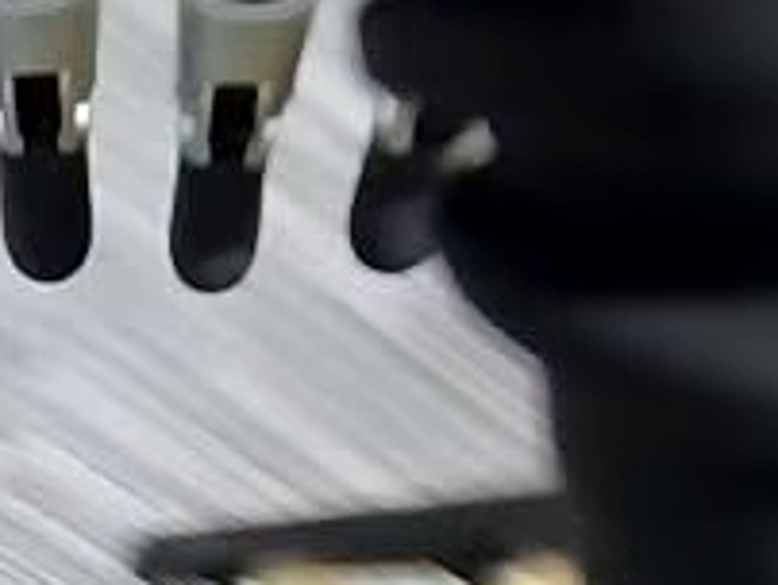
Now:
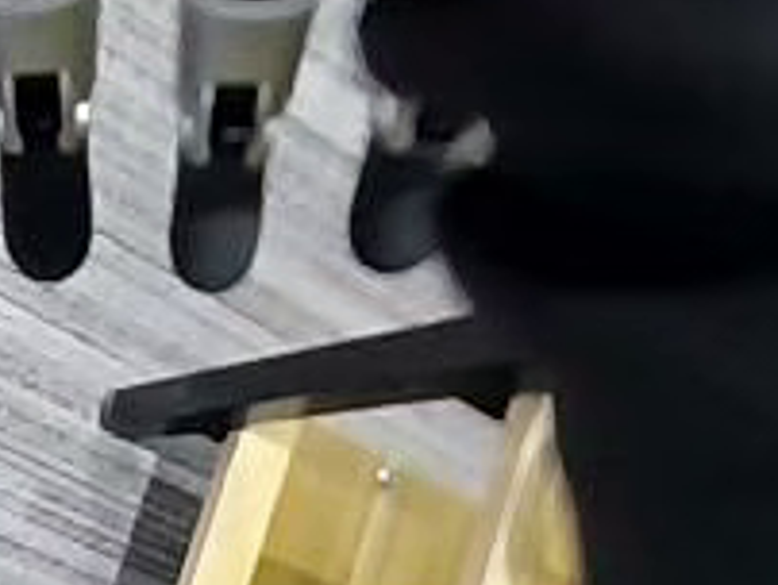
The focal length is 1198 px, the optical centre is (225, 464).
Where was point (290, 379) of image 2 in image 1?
[313, 536]
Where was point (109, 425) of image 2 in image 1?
[142, 571]
